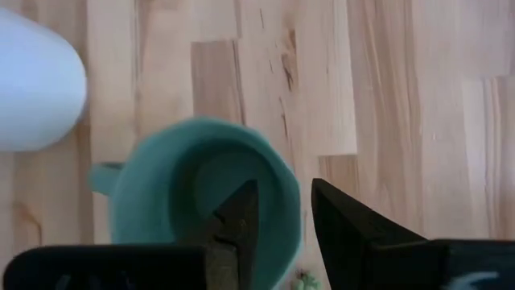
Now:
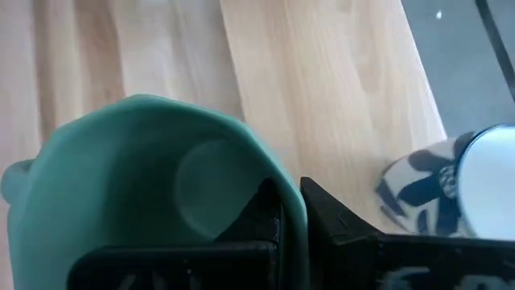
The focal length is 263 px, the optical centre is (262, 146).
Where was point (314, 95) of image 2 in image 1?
out of view
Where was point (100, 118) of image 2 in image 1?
moved
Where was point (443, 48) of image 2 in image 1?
out of view
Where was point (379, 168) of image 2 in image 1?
out of view
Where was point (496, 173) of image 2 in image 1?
out of view
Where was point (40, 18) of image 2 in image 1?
out of view
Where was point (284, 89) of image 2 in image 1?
out of view
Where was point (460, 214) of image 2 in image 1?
out of view
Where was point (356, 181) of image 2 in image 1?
out of view
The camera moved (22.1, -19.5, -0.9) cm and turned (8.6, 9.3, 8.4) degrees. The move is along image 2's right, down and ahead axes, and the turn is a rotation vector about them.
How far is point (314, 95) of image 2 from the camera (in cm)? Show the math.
Same point in image 1: out of view, so can't triangulate
Depth by eye ≈ 26.3 cm
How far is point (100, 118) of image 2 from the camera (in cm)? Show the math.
Same point in image 1: it moved, so can't triangulate
Depth by eye ≈ 8.2 cm
